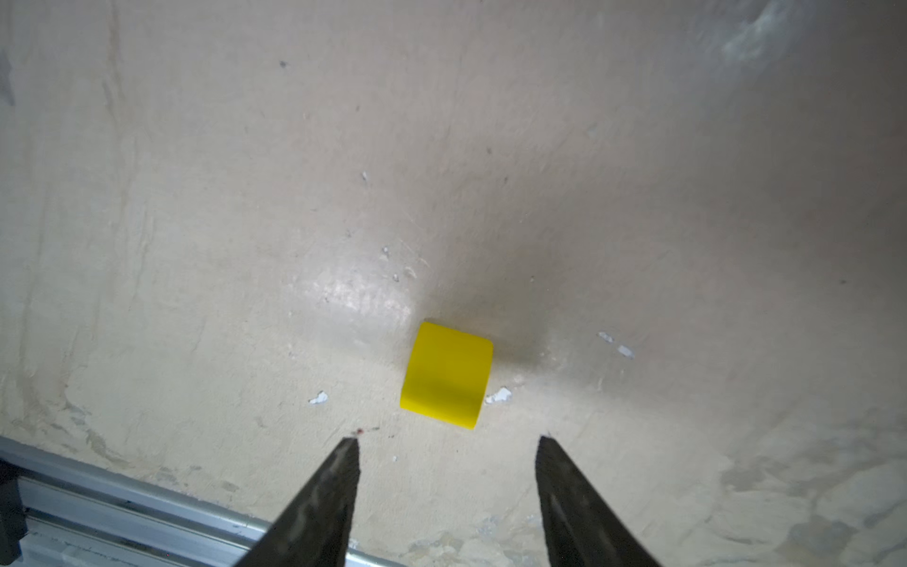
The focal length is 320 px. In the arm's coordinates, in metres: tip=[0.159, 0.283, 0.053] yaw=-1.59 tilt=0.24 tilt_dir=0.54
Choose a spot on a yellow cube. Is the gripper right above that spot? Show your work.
Yellow cube: at (449, 369)
Going straight down, the gripper lands at: (453, 409)
Gap right in the image ≈ -0.002 m
Gap up in the image ≈ 0.013 m
Image right, in the arm's axes = (cos(yaw), sin(yaw)) = (cos(-1.59), sin(-1.59)) = (-0.019, -1.000)
Image up, in the arm's axes = (-sin(yaw), cos(yaw)) = (1.000, -0.019)
Move = gap right * image right + gap up * image up = -0.002 * (-0.019, -1.000) + 0.013 * (1.000, -0.019) = (0.013, 0.002) m
Target = tip + move = (0.159, 0.283) + (0.013, 0.002) = (0.172, 0.285) m
Distance to move = sqrt(0.013^2 + 0.002^2) = 0.013 m
Lined up (within 0.02 m)? 0.013 < 0.02, so yes
